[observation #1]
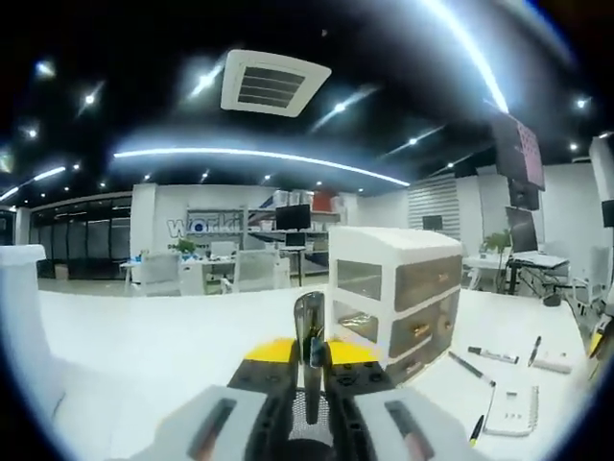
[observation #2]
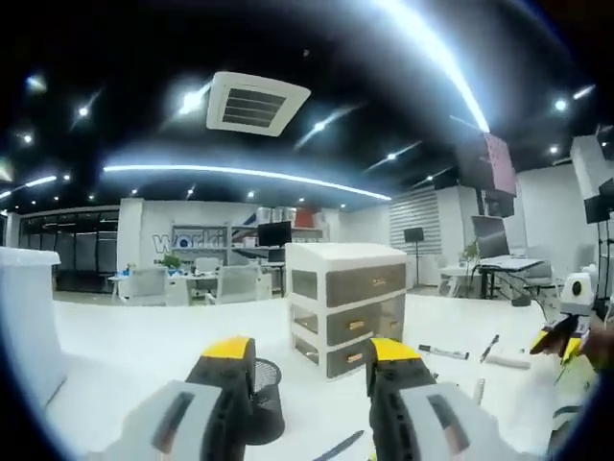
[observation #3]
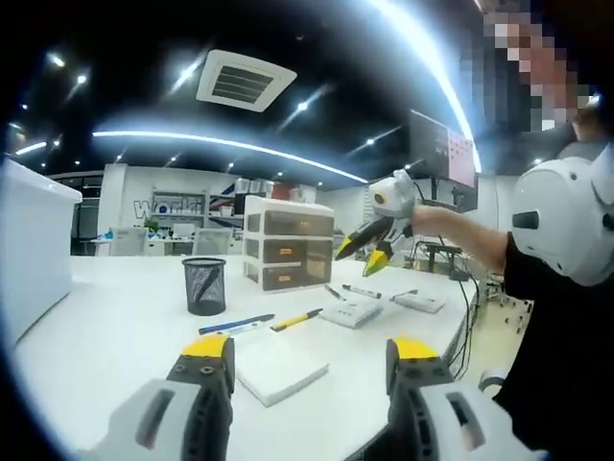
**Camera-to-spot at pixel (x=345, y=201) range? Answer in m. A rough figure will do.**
6.2 m

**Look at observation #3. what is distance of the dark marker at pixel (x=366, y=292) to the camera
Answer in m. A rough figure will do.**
0.5 m

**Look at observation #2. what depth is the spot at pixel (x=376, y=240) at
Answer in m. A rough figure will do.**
5.8 m

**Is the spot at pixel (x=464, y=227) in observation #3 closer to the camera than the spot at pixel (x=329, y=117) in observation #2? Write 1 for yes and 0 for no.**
1

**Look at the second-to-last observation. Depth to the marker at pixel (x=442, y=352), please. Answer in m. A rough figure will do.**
0.3 m

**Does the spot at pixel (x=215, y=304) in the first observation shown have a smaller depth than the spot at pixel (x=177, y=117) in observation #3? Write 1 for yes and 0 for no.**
1

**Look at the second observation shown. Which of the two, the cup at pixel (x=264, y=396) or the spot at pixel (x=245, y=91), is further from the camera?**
The spot at pixel (x=245, y=91)

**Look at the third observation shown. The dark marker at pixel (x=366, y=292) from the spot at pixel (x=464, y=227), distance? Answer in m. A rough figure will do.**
0.3 m

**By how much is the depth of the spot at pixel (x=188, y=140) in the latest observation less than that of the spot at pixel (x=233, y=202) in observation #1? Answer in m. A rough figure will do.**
1.7 m

